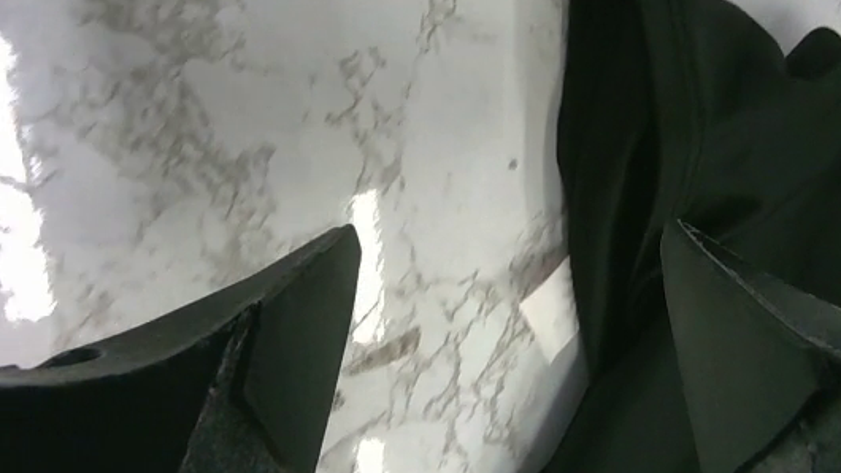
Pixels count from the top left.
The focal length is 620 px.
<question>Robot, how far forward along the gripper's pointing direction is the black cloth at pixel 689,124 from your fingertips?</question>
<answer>4.2 centimetres.</answer>
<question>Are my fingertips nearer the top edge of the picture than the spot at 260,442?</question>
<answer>Yes.</answer>
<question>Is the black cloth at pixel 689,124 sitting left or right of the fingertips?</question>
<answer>Right.</answer>
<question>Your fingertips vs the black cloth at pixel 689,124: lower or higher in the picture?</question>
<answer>Lower.</answer>
